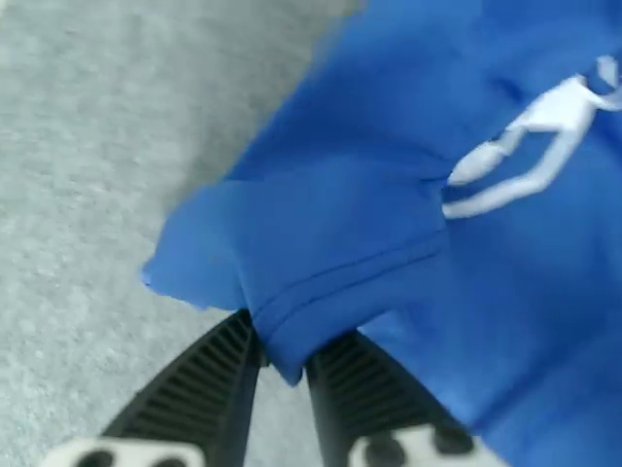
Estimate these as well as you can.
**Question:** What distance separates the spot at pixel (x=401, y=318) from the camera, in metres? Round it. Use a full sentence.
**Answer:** The spot at pixel (x=401, y=318) appears at a camera distance of 0.18 metres.

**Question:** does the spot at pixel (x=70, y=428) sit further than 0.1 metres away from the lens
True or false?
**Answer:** true

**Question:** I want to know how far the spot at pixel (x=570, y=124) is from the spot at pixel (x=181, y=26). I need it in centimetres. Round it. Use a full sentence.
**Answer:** As the crow flies, the spot at pixel (x=570, y=124) to the spot at pixel (x=181, y=26) is 19 centimetres.

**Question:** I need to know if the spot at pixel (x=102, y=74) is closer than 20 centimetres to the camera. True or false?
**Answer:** false

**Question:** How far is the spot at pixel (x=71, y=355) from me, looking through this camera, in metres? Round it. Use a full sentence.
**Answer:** The z-distance from the camera to the spot at pixel (x=71, y=355) is 0.28 metres.

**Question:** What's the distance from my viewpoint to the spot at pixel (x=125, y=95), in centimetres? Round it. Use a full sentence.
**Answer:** The spot at pixel (x=125, y=95) appears at a camera distance of 24 centimetres.

